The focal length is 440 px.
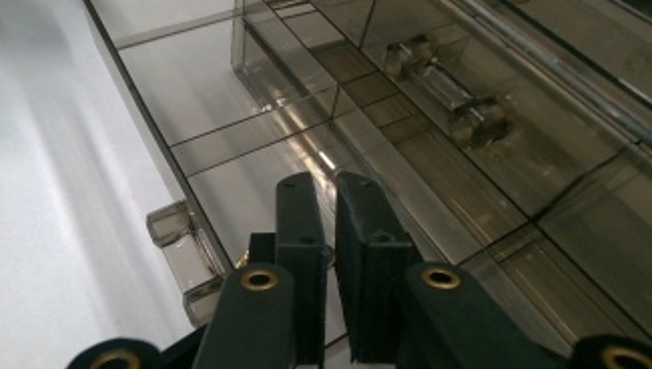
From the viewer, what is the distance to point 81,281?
148 millimetres

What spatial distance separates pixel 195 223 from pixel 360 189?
0.156ft

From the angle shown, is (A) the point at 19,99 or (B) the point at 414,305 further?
(A) the point at 19,99

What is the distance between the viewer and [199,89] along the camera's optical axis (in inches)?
8.48

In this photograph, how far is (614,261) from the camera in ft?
0.322

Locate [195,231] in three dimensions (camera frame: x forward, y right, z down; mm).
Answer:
(114, -35, 13)

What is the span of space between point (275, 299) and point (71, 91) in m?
0.187

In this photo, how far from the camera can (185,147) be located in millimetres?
192

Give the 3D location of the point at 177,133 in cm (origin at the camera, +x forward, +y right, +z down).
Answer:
(19.6, -6.9, -2.4)

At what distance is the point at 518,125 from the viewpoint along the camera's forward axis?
0.104m

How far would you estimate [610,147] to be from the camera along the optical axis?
90 mm

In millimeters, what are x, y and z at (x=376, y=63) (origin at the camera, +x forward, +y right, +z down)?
(136, 15, -38)

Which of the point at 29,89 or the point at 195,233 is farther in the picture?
the point at 29,89

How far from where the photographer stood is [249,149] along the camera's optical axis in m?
0.198

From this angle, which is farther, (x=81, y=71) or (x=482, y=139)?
(x=81, y=71)

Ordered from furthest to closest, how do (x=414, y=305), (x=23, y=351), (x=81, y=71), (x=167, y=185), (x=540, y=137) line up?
1. (x=81, y=71)
2. (x=167, y=185)
3. (x=23, y=351)
4. (x=540, y=137)
5. (x=414, y=305)

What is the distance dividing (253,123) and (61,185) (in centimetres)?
8.8

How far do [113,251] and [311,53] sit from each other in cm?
10.6

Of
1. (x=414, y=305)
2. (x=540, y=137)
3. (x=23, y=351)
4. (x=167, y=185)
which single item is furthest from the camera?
(x=167, y=185)

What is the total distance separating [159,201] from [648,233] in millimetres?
155

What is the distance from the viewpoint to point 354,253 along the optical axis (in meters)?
0.079

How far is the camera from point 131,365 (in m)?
0.054

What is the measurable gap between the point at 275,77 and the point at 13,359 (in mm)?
144
